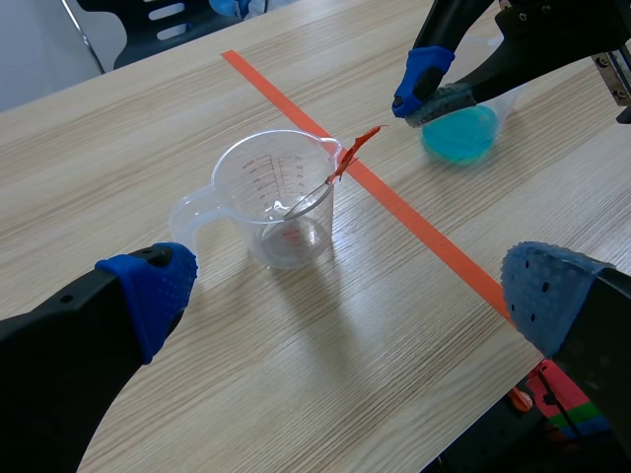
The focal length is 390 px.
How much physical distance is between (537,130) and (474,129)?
9.4cm

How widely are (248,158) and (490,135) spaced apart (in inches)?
9.48

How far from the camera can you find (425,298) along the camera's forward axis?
315 millimetres

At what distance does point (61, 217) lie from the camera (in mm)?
382

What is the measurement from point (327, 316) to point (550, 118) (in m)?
0.341

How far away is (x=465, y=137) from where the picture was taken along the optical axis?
38.4 centimetres

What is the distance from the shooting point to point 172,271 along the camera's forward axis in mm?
98

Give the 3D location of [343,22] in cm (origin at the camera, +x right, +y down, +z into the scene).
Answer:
(3.7, -33.3, 57.8)

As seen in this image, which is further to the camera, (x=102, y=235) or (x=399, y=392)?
(x=102, y=235)

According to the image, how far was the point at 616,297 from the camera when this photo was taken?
0.075 m

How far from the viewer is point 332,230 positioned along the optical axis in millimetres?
343

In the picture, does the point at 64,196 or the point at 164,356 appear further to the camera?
the point at 64,196

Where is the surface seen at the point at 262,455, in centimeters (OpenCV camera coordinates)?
(-3.7, 14.1, 25.6)

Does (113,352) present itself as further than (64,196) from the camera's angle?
No

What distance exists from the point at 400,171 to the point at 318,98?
0.510ft

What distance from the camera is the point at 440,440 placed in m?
0.256

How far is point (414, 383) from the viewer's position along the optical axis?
27.7 cm
